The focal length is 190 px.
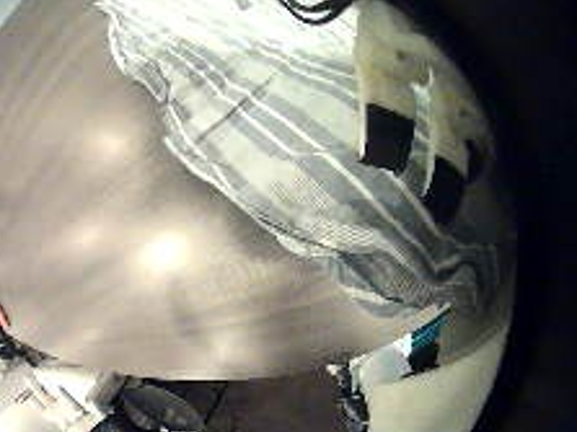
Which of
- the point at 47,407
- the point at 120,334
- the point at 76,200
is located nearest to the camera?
the point at 76,200

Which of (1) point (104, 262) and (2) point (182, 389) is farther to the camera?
(2) point (182, 389)

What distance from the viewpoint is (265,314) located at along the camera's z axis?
0.648 feet

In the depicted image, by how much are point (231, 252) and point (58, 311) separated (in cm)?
38.2

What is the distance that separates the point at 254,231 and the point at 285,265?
0.044 meters

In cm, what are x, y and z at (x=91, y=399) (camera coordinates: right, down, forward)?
(-97.1, 111.9, 38.2)

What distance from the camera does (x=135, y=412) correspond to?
0.543 meters

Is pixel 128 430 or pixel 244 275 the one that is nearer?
pixel 244 275

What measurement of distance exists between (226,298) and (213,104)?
19.0 centimetres

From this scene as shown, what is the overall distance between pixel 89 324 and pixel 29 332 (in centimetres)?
40.7

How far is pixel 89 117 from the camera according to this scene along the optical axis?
5.48 inches

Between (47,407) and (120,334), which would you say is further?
(47,407)

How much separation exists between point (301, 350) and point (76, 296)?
35.1 cm

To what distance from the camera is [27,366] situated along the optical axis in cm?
40.4

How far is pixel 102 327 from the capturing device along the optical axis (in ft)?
0.553

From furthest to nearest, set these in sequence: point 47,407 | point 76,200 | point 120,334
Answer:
point 47,407
point 120,334
point 76,200

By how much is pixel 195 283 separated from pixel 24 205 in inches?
13.98

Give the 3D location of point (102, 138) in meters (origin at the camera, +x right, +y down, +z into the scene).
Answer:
(-0.188, -0.105, 0.146)

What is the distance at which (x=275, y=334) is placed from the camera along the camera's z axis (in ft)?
0.665

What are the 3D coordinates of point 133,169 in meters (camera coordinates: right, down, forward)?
(-0.150, -0.058, 0.158)

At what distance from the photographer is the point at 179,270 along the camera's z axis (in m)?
0.178

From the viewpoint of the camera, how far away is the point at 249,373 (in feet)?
0.683

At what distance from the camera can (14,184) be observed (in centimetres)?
10.7
